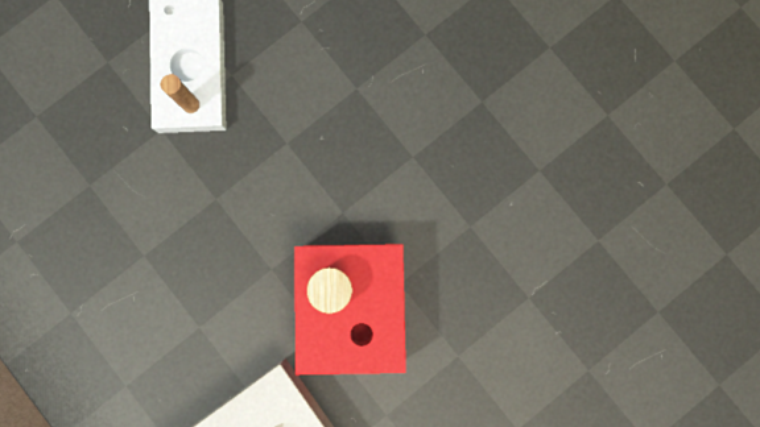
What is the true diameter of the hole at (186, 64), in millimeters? 21
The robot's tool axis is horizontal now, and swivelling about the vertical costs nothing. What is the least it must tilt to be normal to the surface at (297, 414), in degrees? 90
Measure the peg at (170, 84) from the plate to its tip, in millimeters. 43
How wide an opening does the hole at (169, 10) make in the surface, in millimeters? 7
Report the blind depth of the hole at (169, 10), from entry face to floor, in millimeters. 6
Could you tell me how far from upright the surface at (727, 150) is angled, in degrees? 90
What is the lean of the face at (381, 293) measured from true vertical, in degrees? 90
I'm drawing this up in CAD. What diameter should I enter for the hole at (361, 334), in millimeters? 12
